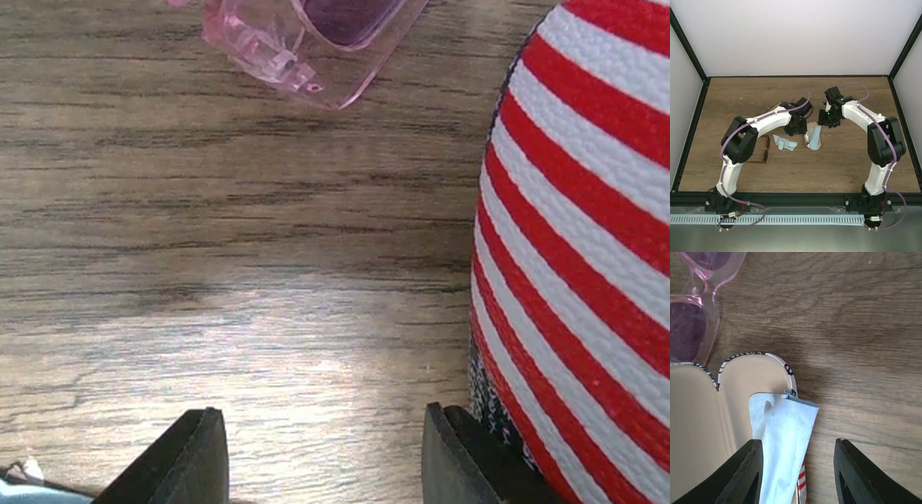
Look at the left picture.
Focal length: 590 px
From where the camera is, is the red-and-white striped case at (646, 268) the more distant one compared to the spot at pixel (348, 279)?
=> no
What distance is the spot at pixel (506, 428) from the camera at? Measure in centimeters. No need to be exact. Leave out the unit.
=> 8
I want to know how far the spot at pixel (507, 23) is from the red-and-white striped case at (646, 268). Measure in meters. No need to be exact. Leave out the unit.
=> 0.07
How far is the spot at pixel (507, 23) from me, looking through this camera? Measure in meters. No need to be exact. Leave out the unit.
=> 0.11
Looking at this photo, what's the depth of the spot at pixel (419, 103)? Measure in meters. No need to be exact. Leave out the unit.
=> 0.11
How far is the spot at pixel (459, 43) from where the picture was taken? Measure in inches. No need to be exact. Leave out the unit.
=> 4
